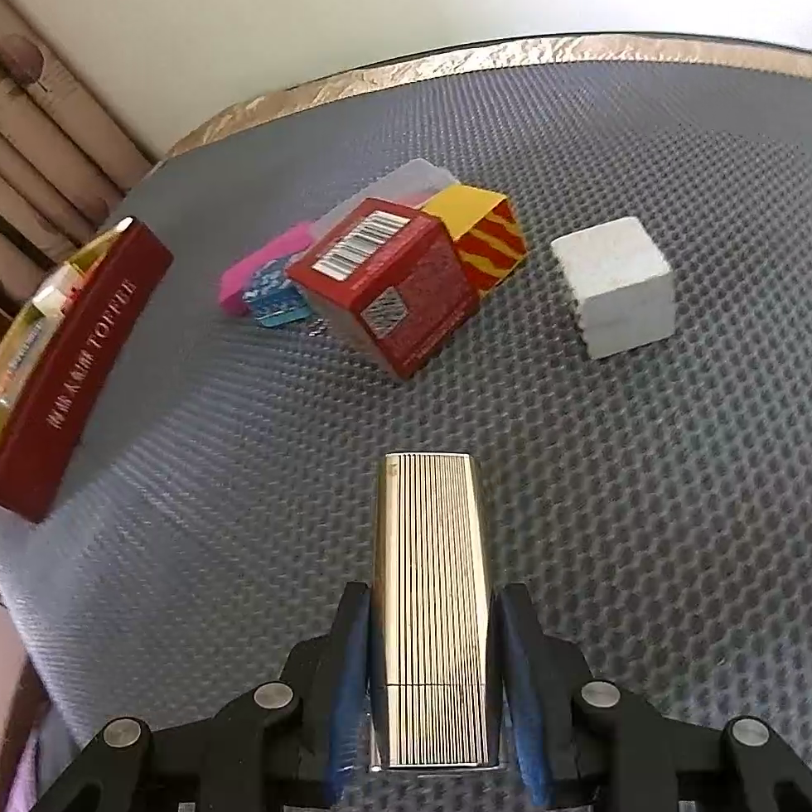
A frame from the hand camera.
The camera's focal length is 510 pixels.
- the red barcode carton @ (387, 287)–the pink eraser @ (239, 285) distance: 12.6 cm
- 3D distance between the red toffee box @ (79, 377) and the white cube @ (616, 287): 32.2 cm
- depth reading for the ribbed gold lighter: 10.7 cm
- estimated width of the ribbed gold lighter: 2.6 cm
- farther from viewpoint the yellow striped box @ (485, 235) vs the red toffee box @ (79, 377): The red toffee box
